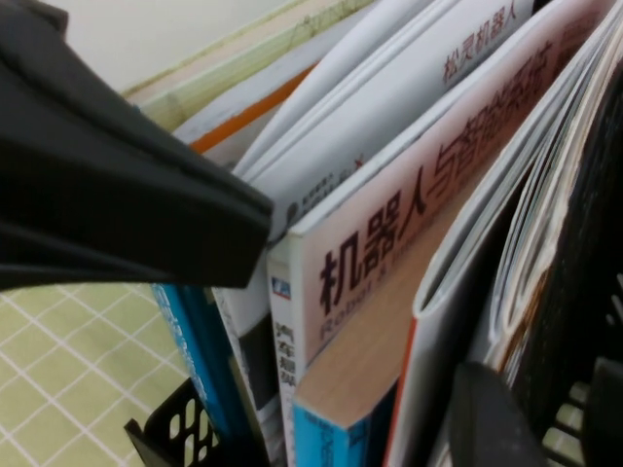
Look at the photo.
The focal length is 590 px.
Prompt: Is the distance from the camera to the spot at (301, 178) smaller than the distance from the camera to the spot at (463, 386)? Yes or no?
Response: No

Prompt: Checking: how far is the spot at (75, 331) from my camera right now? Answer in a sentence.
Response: The photo places the spot at (75, 331) at a depth of 521 mm.

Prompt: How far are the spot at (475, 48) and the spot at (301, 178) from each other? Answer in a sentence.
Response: The distance of the spot at (475, 48) from the spot at (301, 178) is about 113 mm.

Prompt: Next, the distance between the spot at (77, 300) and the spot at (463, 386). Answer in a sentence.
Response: The real-world distance between the spot at (77, 300) and the spot at (463, 386) is approximately 507 mm.

